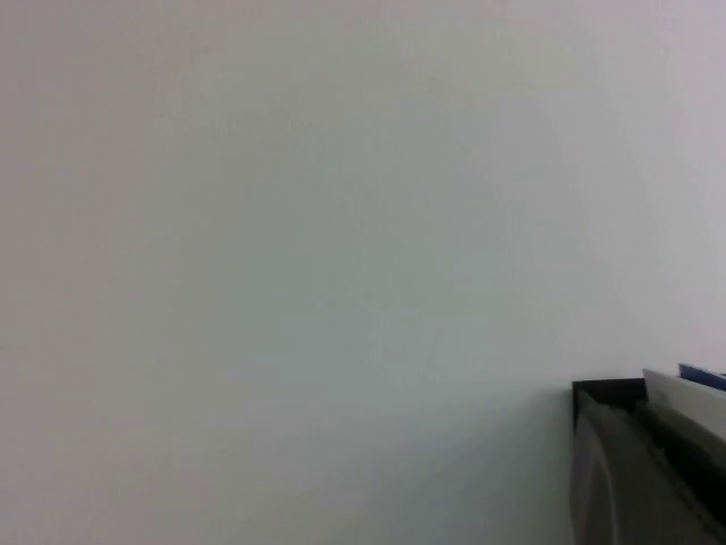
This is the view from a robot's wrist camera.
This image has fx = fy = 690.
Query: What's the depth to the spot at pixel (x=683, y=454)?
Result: 3.8in.
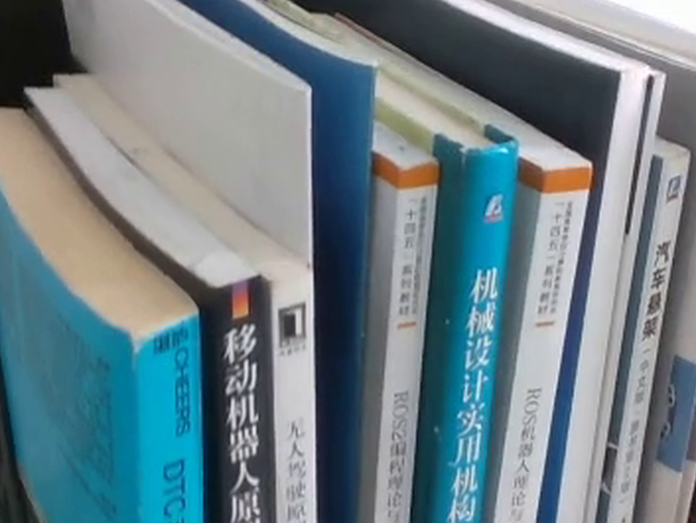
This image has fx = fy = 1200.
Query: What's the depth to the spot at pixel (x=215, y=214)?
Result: 13.3in.
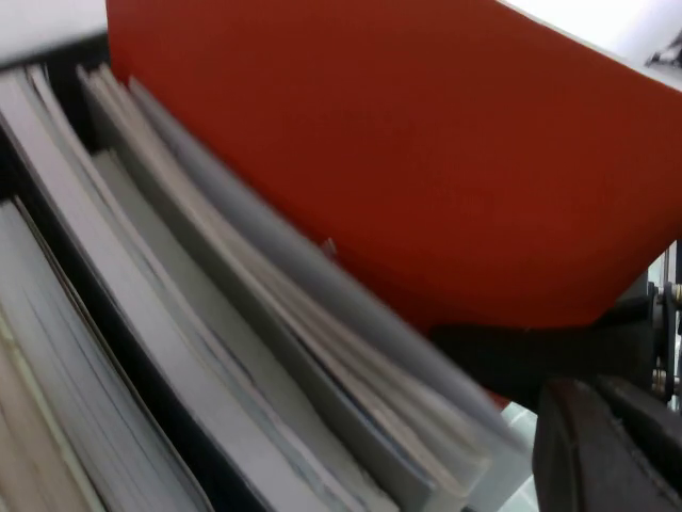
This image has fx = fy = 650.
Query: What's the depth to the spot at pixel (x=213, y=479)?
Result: 7.9in.
